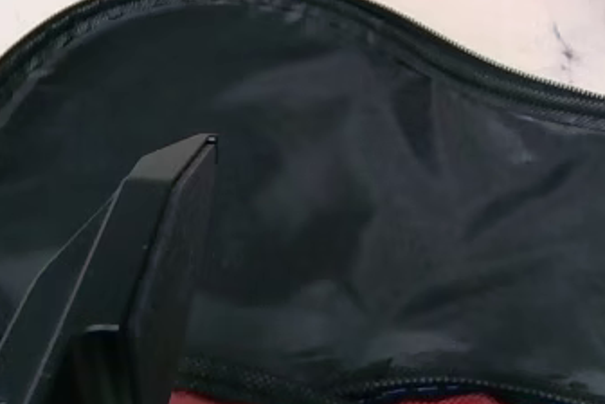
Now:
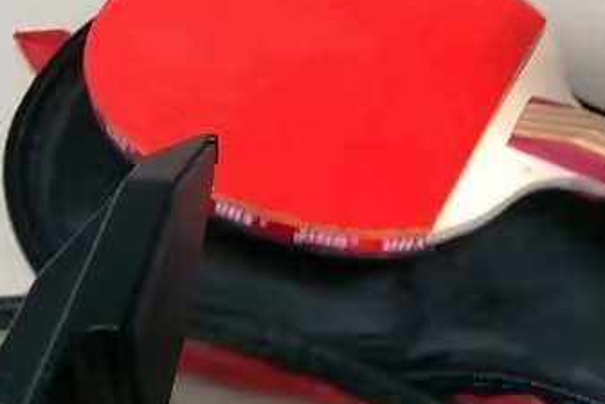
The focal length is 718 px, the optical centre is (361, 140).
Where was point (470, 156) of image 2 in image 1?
moved
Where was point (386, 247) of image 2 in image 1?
moved
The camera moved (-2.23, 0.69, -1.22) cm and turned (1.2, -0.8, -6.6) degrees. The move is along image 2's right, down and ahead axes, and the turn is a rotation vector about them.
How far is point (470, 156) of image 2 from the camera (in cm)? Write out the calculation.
Match in image 1: it moved, so can't triangulate
Depth: about 22.6 cm
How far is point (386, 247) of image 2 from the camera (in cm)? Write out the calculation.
Match in image 1: it moved, so can't triangulate
Depth: about 20.6 cm
